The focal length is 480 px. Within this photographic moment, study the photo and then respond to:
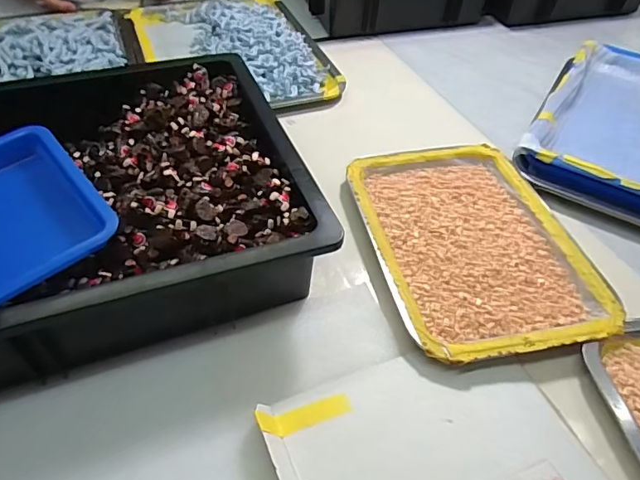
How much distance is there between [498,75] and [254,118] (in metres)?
0.441

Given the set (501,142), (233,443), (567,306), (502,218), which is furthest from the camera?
(501,142)

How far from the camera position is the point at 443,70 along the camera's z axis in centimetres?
73.2

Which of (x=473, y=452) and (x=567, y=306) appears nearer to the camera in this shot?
(x=473, y=452)

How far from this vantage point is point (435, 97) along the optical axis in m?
0.682

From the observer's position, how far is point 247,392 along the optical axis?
0.355 m

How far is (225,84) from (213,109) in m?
0.039

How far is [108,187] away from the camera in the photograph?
1.421 ft

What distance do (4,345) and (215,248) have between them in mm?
152

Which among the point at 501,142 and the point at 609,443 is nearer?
the point at 609,443

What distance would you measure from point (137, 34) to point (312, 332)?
1.948 ft

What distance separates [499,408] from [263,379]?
17.9cm

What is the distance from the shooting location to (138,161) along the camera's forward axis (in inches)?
17.44

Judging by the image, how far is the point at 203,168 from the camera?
0.438 metres

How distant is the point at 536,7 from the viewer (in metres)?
0.823

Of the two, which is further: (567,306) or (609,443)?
(567,306)

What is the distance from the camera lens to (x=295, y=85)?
64.5cm

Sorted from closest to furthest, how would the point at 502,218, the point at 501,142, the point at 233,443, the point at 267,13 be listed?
the point at 233,443
the point at 502,218
the point at 501,142
the point at 267,13

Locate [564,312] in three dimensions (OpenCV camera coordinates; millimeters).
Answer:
(211, 62, 417)

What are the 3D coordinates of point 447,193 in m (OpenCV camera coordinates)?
(0.137, -0.050, 0.517)

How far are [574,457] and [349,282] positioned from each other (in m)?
0.211

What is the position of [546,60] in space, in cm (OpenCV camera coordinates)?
(35.3, -28.0, 74.4)

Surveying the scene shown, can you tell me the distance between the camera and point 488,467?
332mm
